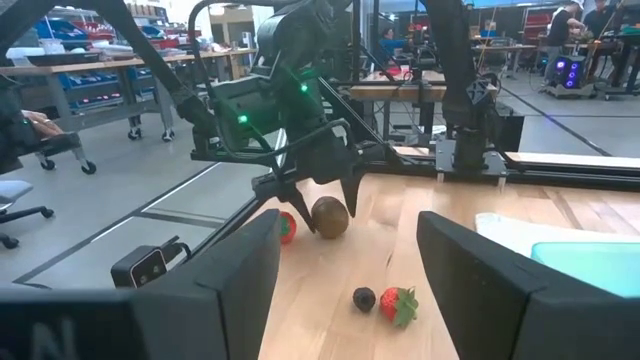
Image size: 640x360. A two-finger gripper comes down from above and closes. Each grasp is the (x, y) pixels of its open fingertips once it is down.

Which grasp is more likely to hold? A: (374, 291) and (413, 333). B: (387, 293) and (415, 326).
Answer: B

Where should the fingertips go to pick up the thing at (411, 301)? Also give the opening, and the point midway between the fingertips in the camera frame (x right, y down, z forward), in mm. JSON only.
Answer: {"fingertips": [[382, 339], [388, 285]], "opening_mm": 72, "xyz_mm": [66, 133, 321]}

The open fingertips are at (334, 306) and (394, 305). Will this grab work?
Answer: No

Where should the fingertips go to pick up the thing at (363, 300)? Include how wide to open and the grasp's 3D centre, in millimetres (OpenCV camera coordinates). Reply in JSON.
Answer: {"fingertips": [[360, 283], [370, 327]], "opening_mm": 62, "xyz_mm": [48, 132, 334]}

